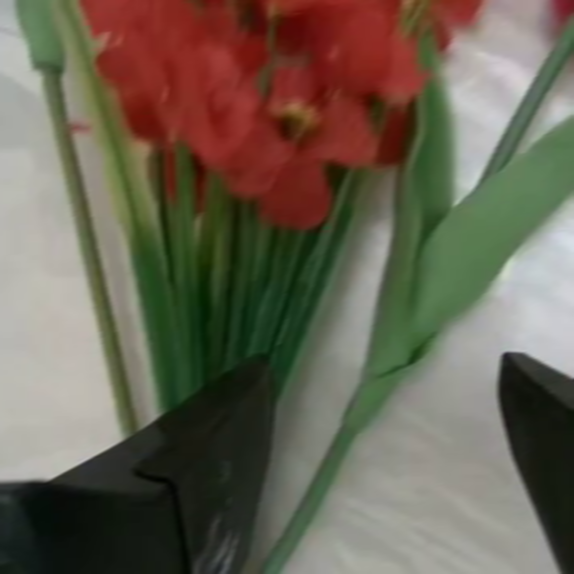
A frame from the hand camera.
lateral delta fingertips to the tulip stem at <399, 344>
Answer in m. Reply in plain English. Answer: Around 0.004 m right.
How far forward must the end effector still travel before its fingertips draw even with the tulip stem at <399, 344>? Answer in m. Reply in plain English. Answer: 0.021 m ahead.
